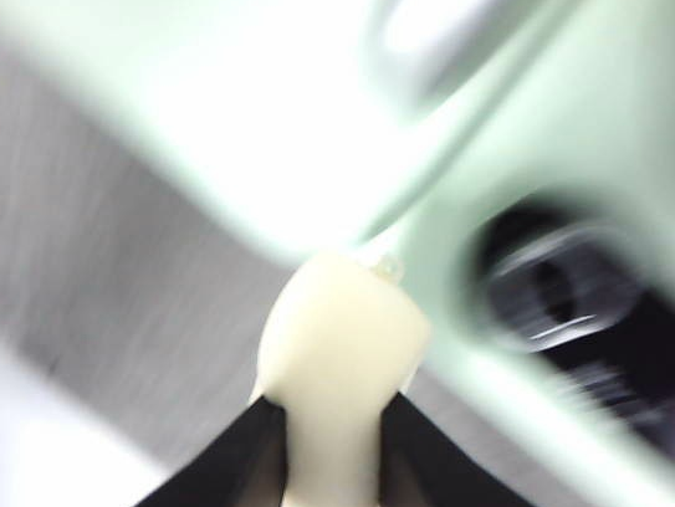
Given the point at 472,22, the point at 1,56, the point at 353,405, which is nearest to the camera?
the point at 353,405

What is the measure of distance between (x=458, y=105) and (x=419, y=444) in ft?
0.348

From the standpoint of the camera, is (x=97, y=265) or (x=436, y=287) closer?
(x=436, y=287)

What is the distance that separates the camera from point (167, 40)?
164 mm

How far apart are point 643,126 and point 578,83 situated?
0.075 ft

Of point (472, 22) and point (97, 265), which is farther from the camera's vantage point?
point (97, 265)

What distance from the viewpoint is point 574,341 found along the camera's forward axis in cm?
19.1

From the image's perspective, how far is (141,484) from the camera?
28.5 centimetres

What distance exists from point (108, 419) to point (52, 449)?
0.037m

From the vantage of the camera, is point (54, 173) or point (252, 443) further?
point (54, 173)

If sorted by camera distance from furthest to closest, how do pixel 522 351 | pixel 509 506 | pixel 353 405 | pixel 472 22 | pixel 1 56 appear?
1. pixel 1 56
2. pixel 522 351
3. pixel 472 22
4. pixel 353 405
5. pixel 509 506

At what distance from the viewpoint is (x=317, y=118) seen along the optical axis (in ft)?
0.531

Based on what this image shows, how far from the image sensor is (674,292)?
0.184 m

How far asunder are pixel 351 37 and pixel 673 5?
9.2 centimetres

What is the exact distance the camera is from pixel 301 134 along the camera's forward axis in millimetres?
164

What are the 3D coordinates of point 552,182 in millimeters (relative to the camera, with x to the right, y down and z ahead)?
(70, -23, 184)

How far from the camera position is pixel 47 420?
0.942 ft

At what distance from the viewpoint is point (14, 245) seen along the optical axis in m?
0.275

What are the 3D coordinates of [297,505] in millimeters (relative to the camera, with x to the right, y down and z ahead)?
(-8, 50, 110)

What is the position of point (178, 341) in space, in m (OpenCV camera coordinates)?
(-0.077, 0.043, 0.271)

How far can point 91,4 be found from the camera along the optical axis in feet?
0.553

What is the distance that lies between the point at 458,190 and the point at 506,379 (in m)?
0.069

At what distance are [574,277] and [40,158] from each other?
0.784 feet
